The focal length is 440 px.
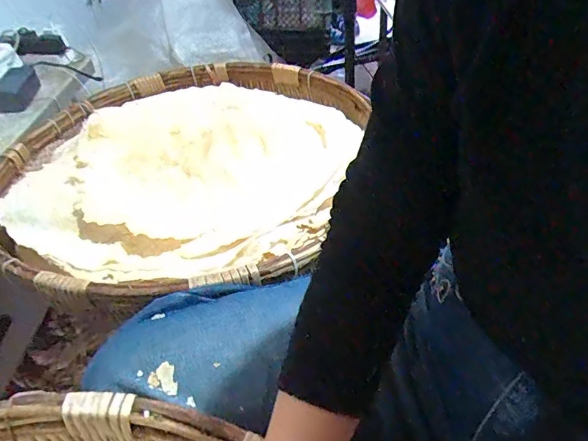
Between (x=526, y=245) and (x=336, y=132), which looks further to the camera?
(x=336, y=132)

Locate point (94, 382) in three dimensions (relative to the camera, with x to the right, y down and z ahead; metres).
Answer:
(-0.181, 0.149, 0.420)

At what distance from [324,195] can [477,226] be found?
34.6 centimetres

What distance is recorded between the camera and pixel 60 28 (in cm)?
118.1

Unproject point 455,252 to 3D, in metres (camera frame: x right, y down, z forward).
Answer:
(0.134, 0.027, 0.360)

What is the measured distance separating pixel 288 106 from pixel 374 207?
0.65 meters

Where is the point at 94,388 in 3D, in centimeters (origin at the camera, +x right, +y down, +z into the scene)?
(-18.0, 15.3, 41.6)

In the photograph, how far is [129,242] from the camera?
2.074ft

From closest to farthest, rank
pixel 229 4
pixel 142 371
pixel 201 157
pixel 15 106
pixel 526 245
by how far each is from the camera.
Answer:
pixel 526 245 → pixel 142 371 → pixel 201 157 → pixel 15 106 → pixel 229 4

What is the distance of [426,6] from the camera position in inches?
10.92

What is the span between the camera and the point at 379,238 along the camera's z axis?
365mm

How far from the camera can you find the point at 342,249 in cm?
36.4

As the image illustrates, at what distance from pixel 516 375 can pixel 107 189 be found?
0.62m

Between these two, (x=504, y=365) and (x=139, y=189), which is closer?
(x=504, y=365)

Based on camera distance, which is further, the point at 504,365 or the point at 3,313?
the point at 3,313

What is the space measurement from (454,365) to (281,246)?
322 millimetres

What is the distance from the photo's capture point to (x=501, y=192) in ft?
1.13

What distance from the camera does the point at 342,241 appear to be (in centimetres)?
36.3

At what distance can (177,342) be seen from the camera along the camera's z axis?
0.44 meters

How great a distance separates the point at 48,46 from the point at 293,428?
1.28 meters

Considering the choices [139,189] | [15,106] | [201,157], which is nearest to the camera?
[139,189]

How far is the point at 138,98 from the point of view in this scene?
0.99 m

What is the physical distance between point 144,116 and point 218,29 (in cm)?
81.6
